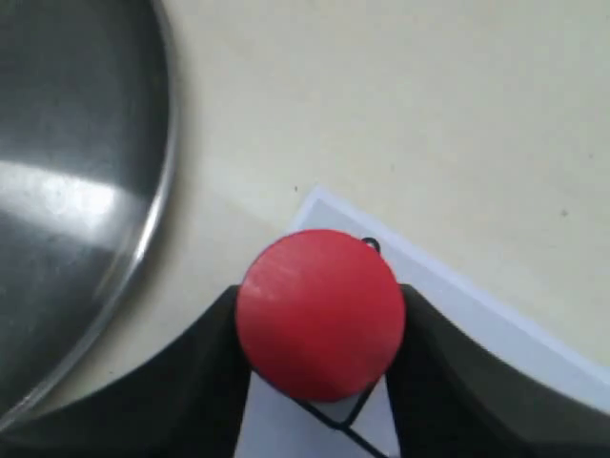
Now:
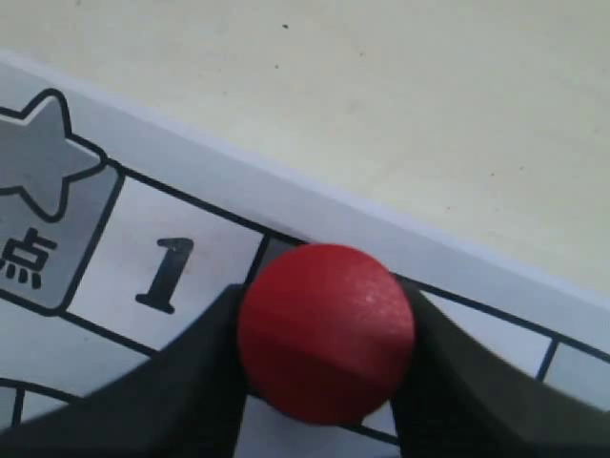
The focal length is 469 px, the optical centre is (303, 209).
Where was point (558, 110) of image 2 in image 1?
out of view
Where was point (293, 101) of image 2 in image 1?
[567, 281]
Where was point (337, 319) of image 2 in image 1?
moved
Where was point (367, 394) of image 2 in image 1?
moved
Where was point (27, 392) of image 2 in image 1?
out of view
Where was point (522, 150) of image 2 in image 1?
out of view
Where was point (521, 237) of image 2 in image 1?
out of view
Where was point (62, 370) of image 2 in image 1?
out of view
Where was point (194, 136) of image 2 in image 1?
[478, 296]
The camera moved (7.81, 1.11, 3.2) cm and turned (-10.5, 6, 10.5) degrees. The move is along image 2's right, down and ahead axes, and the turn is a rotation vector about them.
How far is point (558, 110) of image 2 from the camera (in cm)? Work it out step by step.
Same point in image 1: out of view, so can't triangulate
Depth ≈ 14.6 cm
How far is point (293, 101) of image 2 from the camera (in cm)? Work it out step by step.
Same point in image 1: (567, 281)
Lens distortion: small
Without the rotation = (567, 281) rotated by (10.5, -6, -10.5) degrees = (506, 151)
Parallax in x = 506 − 293 = 213 px
Pixels from centre = 506 − 303 = 203 px
Depth = (focal length × move right − pixels from centre × move ahead) / parallax = (469 × 7.81 − 203 × 3.2) / 213 = (3662.89 − 649.6) / 213 = 3013.29 / 213 = 14.1 cm
